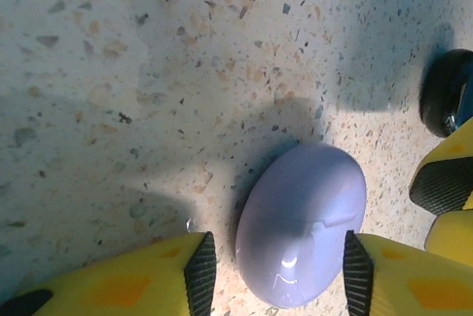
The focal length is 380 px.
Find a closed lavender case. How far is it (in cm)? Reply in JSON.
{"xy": [299, 219], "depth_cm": 9.4}
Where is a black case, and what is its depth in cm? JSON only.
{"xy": [453, 92], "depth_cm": 18.9}
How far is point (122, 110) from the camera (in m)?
0.07
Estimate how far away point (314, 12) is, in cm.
11.2
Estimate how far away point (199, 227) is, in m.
0.10
